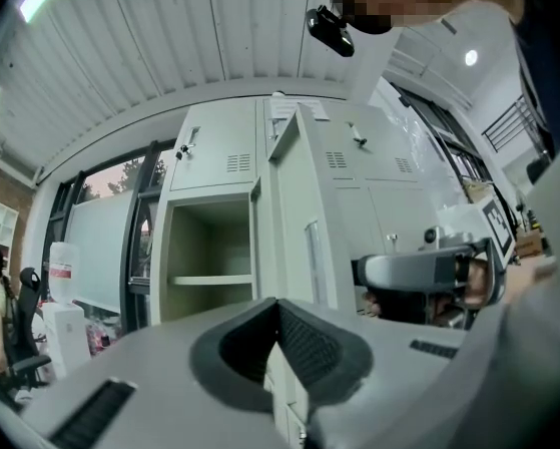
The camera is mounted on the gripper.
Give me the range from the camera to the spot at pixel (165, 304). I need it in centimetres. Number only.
31
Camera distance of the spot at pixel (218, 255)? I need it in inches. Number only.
28
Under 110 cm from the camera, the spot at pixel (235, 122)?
Yep.
